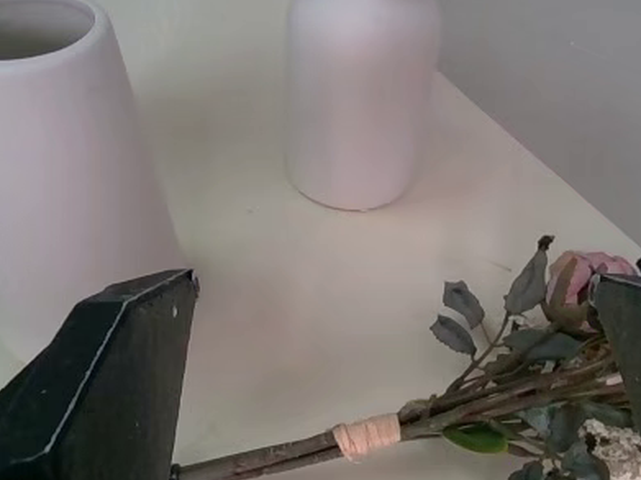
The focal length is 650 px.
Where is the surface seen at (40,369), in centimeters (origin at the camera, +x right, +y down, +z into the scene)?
(-2.9, 1.3, 6.8)

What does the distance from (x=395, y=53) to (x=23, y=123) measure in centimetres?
16.6

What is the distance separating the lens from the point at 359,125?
317 millimetres

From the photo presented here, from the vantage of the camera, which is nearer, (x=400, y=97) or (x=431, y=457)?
(x=431, y=457)

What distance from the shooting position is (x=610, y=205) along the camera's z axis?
1.233ft

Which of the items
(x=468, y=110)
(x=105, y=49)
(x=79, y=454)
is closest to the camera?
(x=79, y=454)

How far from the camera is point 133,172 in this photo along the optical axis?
0.23 meters

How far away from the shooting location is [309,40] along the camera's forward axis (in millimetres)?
301

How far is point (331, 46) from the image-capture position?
0.965 ft

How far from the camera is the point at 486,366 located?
10.37 inches

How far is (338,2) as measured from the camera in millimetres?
286

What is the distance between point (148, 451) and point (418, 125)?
281mm

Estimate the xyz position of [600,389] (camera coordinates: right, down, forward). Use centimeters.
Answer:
(10.1, 5.4, 23.0)

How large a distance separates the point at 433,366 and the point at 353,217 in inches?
4.03

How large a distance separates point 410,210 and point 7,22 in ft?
0.71

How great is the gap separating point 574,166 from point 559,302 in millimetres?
165

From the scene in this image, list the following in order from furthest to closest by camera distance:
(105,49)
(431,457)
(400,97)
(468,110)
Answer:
(468,110) > (400,97) > (431,457) > (105,49)

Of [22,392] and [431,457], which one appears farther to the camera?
[431,457]

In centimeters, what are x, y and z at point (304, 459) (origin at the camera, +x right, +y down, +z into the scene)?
(-0.6, 7.7, 23.0)

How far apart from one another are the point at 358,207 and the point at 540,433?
161 millimetres

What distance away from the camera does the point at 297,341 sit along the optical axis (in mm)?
292

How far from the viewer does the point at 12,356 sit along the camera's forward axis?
274 mm
